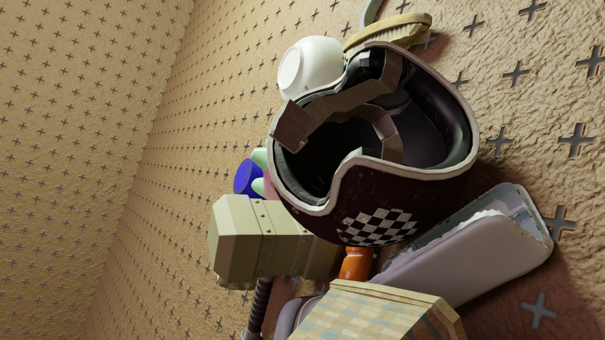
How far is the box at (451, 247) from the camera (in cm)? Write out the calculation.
Edges: (371, 283), (519, 184)
Actual size ≈ 19.1 cm
Size in pixels = √((519 − 371)² + (283 − 184)²) = 178 px
Focal length ≈ 430 px
Distance from the camera = focal length × actual size ÷ size in pixels = 430 × 19.1 ÷ 178 = 46.1 cm
